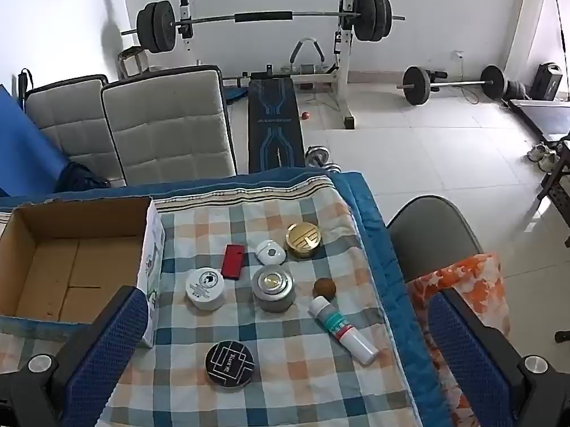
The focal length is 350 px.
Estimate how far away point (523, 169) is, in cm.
186.9
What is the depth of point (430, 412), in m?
0.411
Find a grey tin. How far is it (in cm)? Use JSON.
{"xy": [274, 288], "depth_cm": 53.6}
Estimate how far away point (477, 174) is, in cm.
183.7
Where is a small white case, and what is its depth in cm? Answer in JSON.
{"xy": [271, 252], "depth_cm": 63.0}
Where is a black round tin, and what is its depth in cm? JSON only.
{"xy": [230, 364], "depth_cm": 47.2}
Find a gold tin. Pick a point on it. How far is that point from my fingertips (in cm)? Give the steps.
Where the fingertips would meet: pixel (287, 288), depth ~ 12.9 cm
Gold tin: pixel (302, 240), depth ~ 63.4 cm
Forward = object depth - fingertip depth = 63.4 - 12.9 = 50.5 cm
Right of the fingertips ~ 3.2 cm
Down from the fingertips ~ 5.1 cm
Straight-line distance = sqrt(forward**2 + right**2 + down**2) = sqrt(50.5**2 + 3.2**2 + 5.1**2) = 50.9 cm
